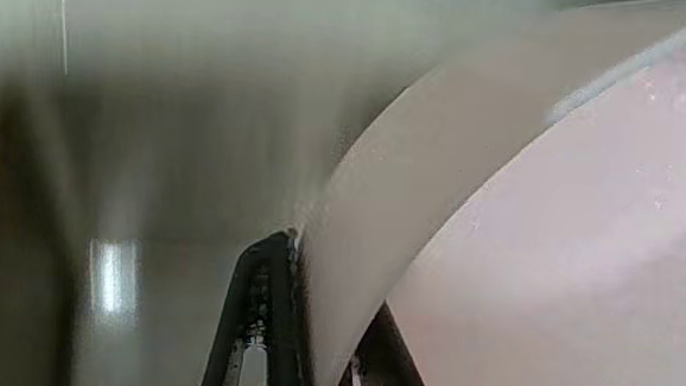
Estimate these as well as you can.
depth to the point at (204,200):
411 mm
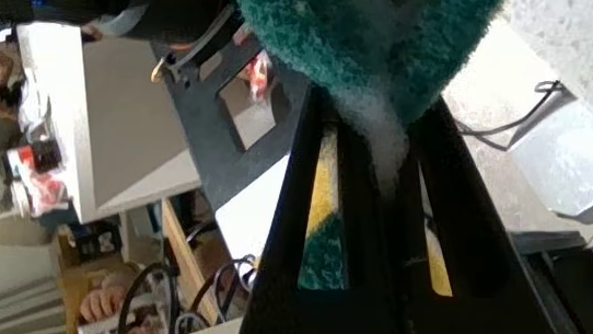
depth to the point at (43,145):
1720 mm
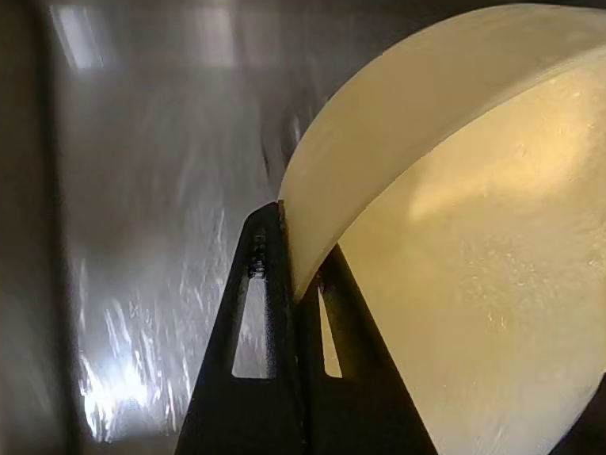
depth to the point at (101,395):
414 mm
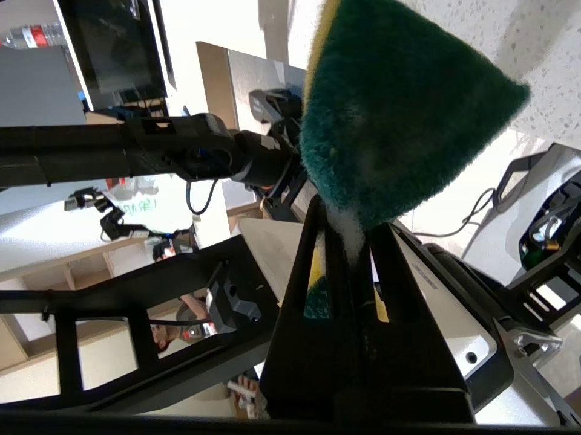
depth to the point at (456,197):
1173 mm
